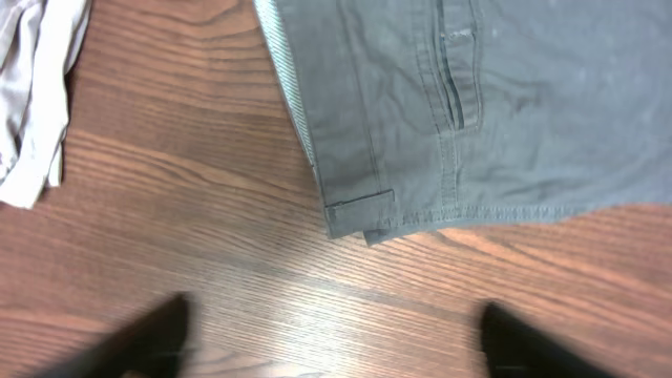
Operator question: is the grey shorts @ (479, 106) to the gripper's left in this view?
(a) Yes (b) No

(b) No

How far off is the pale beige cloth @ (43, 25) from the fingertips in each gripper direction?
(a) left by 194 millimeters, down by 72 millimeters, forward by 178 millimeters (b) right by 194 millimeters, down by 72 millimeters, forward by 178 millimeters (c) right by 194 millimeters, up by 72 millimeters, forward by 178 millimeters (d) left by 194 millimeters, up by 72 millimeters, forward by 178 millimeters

(d) left by 194 millimeters, up by 72 millimeters, forward by 178 millimeters

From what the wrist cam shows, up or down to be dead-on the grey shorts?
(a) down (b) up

(b) up

